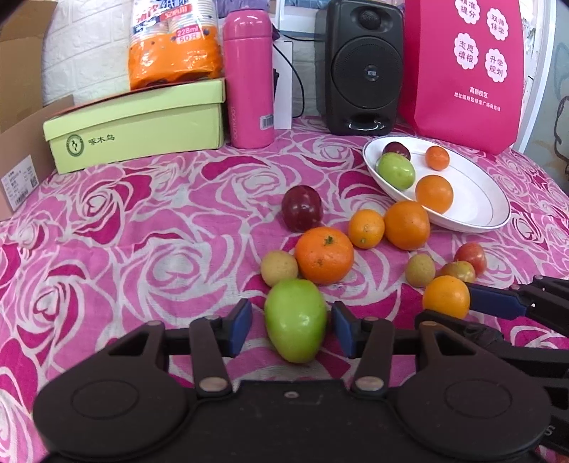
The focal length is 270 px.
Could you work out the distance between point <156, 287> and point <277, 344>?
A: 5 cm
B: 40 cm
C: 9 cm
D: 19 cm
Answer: C
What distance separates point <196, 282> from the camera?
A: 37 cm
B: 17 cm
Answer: B
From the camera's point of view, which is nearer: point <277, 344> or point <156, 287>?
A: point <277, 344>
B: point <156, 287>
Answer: A
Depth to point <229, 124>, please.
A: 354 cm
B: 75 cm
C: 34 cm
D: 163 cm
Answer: C
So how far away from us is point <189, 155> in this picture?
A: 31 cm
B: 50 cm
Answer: A
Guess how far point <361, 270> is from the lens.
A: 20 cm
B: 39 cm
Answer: A
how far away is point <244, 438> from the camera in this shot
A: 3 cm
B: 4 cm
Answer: B
